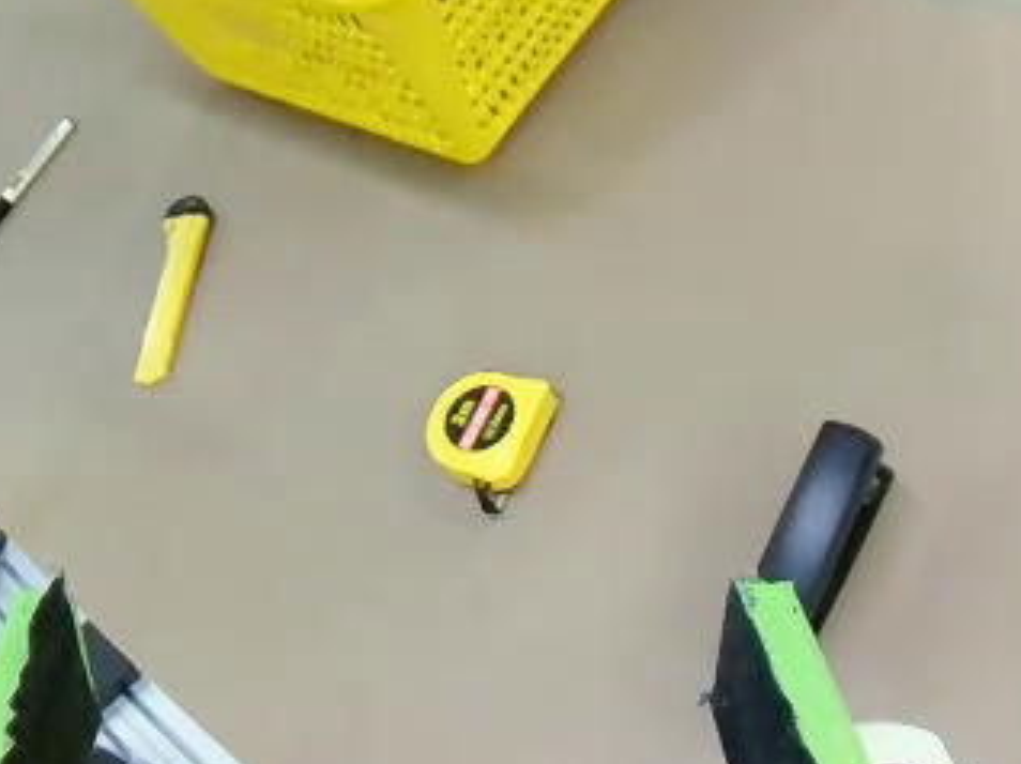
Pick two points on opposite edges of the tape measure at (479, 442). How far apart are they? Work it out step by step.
Actual size ≈ 5.9 cm
Edges: (462, 481), (510, 376)
Apparent size = √((510 − 462)² + (481 − 376)²) = 115 px
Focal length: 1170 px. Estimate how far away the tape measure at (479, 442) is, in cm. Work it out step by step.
Depth = focal length × actual size ÷ apparent size = 1170 × 5.9 ÷ 115 = 60.0 cm
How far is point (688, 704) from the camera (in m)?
0.492
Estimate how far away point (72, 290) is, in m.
0.908
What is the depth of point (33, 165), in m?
1.026
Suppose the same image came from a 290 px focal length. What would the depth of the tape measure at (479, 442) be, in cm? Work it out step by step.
Depth = focal length × actual size ÷ apparent size = 290 × 5.9 ÷ 115 = 14.9 cm
